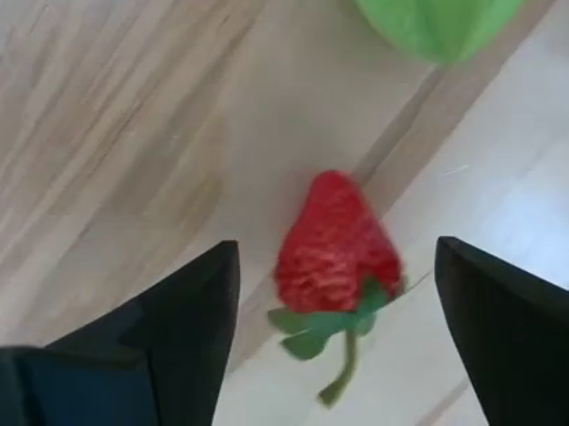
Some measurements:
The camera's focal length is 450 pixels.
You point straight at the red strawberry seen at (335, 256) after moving 0.1 centimetres to the left and 0.8 centimetres up.
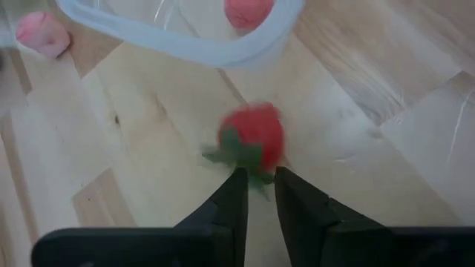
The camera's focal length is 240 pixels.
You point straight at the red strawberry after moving 0.3 centimetres to the left and 1.3 centimetres up.
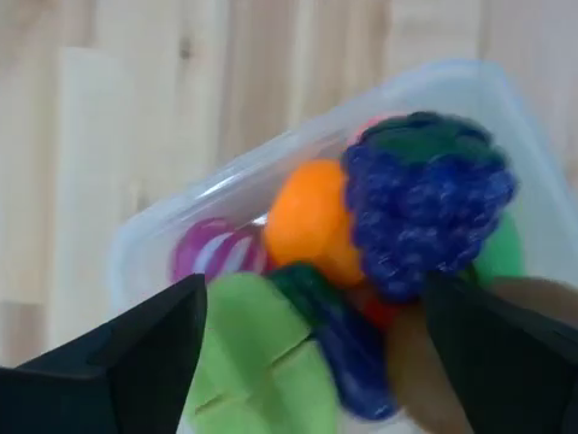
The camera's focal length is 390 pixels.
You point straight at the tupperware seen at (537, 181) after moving 11.3 centimetres to the right and 1.0 centimetres up.
